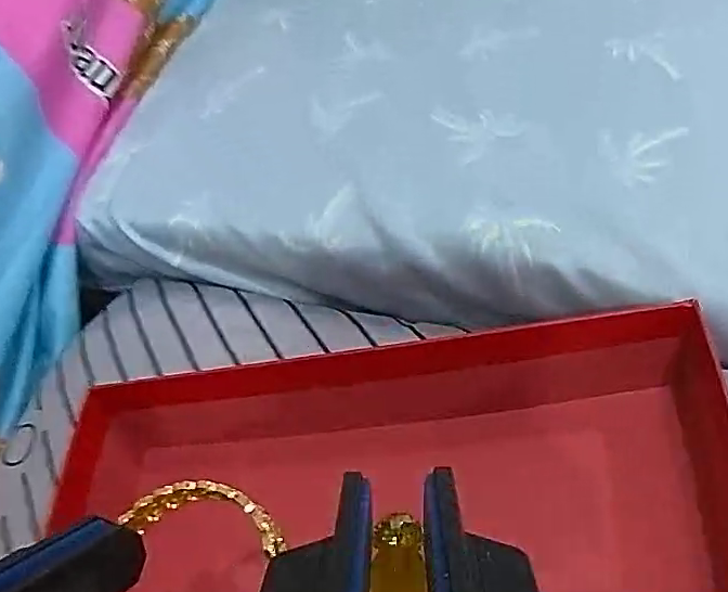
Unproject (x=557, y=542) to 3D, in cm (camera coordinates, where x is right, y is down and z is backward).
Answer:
(6.6, 8.4, -21.2)

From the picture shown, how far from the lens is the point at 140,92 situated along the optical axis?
448 mm

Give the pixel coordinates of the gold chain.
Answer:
(202,501)

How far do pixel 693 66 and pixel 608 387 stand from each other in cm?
18.9

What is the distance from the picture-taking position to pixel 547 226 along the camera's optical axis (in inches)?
10.37

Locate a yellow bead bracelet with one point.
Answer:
(402, 577)

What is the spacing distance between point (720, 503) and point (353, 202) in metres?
0.20

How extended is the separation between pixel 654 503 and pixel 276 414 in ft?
0.48

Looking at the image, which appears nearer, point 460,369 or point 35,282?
point 460,369

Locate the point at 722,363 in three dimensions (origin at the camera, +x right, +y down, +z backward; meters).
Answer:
(0.138, 0.025, -0.232)

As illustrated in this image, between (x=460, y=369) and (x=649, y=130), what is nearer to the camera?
(x=460, y=369)

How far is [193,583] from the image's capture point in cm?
24.0

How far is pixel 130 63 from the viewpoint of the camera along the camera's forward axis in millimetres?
443

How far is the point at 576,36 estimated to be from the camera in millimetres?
350

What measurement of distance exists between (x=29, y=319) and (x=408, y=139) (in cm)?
24.4

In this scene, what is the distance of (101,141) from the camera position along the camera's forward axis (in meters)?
0.41

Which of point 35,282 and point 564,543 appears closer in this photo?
point 564,543

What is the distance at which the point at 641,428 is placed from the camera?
0.751ft

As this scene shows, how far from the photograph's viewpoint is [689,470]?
0.21m
